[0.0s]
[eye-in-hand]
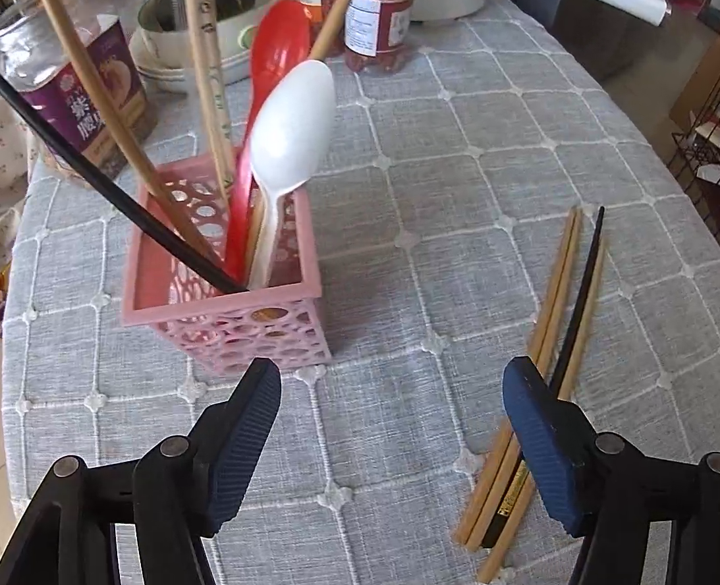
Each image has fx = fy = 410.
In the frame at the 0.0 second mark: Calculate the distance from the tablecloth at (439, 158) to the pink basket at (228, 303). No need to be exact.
0.22 m
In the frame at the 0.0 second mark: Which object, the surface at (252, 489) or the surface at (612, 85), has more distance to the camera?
The surface at (612, 85)
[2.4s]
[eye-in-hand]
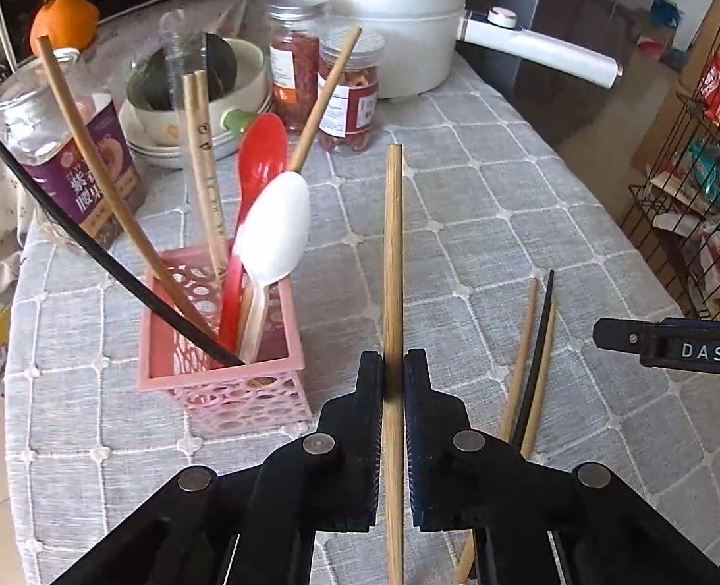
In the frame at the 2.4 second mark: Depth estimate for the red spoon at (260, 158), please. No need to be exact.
0.19 m
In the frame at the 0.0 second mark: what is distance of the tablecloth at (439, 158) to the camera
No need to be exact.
0.29 m
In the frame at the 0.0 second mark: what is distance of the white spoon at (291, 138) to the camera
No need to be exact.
0.14 m
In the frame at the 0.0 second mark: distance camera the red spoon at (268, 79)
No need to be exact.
0.15 m
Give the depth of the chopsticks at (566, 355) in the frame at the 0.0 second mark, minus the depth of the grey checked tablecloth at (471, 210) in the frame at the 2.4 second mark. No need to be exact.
-0.14 m
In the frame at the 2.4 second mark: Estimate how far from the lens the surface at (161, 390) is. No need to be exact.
0.16 m
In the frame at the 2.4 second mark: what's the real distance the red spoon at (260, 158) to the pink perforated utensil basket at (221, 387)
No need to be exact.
0.11 m
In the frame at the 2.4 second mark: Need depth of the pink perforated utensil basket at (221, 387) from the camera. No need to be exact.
0.19 m
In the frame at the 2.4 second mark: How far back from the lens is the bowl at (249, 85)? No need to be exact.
0.34 m
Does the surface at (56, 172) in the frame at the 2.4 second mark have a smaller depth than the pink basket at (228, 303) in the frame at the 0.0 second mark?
Nope
